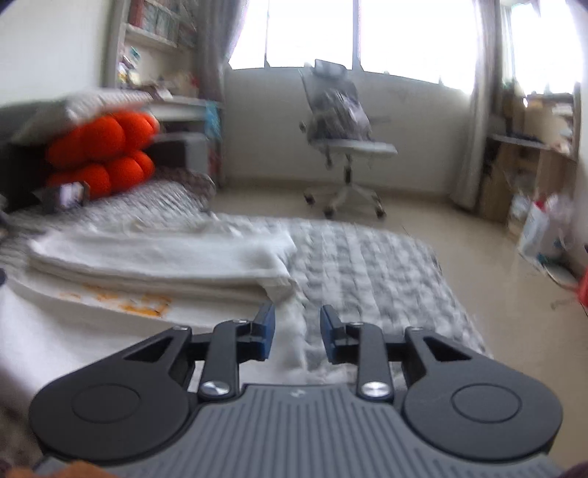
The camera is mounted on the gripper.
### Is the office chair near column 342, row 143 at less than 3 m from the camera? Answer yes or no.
yes

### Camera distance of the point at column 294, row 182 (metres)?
2.33 m

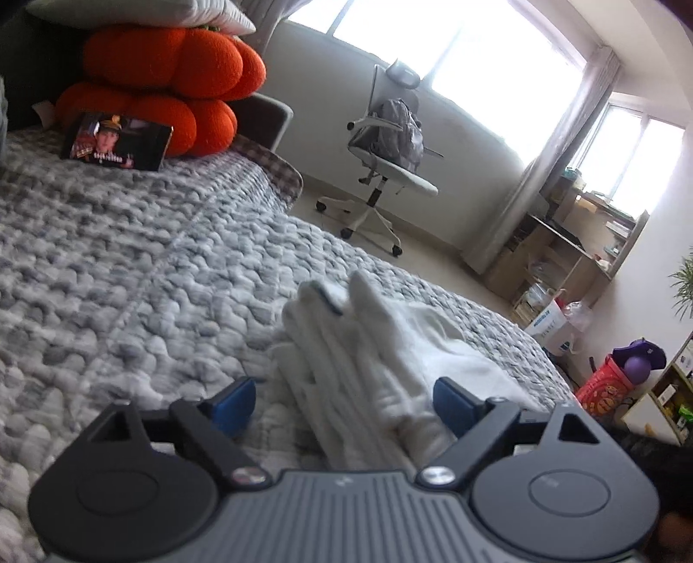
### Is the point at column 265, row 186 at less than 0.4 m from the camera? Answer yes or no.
no

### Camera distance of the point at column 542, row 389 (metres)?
0.35 m

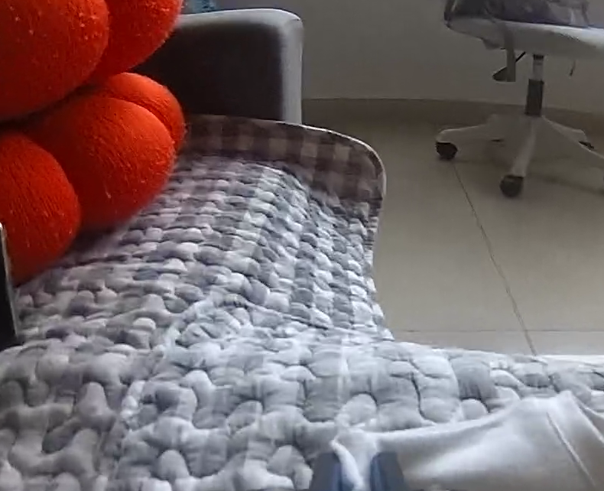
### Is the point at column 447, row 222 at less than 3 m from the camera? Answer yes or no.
yes

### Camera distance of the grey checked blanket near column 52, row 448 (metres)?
0.23 m

